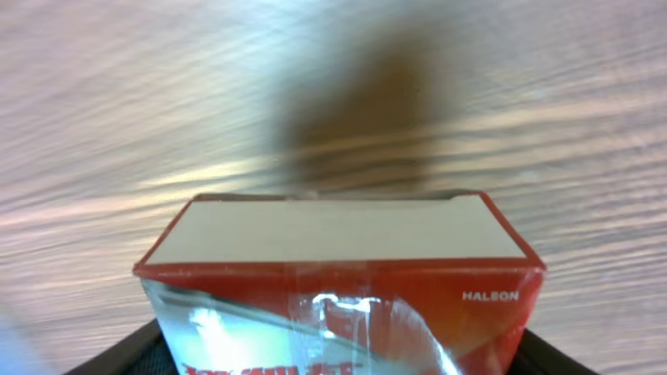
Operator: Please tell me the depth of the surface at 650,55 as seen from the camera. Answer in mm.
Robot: Its depth is about 115 mm.
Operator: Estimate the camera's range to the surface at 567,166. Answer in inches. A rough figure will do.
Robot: Looks like 5 in.
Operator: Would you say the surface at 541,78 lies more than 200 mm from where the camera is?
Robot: No.
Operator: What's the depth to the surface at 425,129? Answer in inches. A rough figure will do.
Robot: 5 in.
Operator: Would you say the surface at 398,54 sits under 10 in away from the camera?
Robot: Yes.
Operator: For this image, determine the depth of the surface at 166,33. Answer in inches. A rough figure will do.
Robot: Roughly 5 in from the viewpoint.
